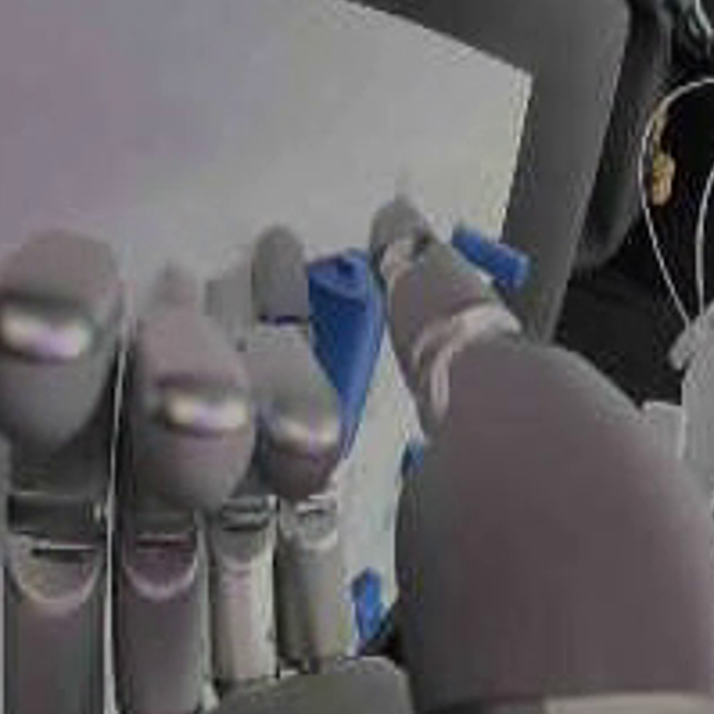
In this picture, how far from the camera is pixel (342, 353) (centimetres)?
15.9
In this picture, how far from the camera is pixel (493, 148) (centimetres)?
27.7
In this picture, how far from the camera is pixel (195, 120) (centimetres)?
12.0
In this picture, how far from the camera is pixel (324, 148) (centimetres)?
16.2
